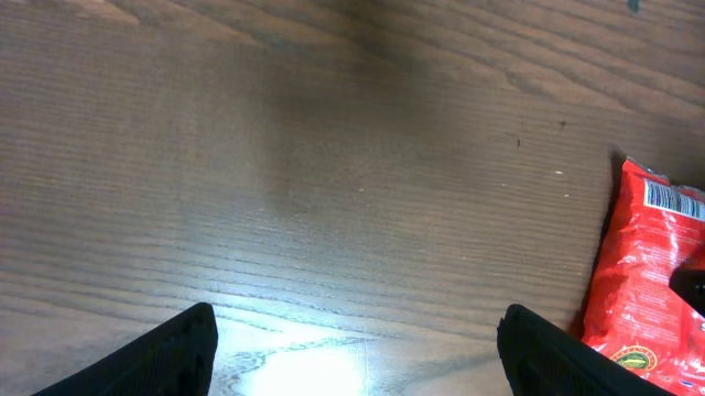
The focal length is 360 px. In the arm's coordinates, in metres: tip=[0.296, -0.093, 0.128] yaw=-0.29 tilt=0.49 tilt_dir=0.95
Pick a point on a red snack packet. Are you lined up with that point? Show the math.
Red snack packet: pixel (644, 328)
Where the gripper would land: (317, 252)
Error right in the image: about 0.218 m
Error up in the image: about -0.051 m
Image right, in the arm's axes = (cos(yaw), sin(yaw)) = (cos(-0.29), sin(-0.29)) = (0.958, -0.286)
Image up, in the arm's axes = (-sin(yaw), cos(yaw)) = (0.286, 0.958)
Move = error right * image right + error up * image up = 0.218 * (0.958, -0.286) + (-0.051) * (0.286, 0.958) = (0.194, -0.111) m
Goal = tip + move = (0.296, -0.093) + (0.194, -0.111) = (0.490, -0.204) m
Distance to move = sqrt(0.194^2 + (-0.111)^2) = 0.224 m
Lined up (within 0.02 m)? 0.224 >= 0.02, so no
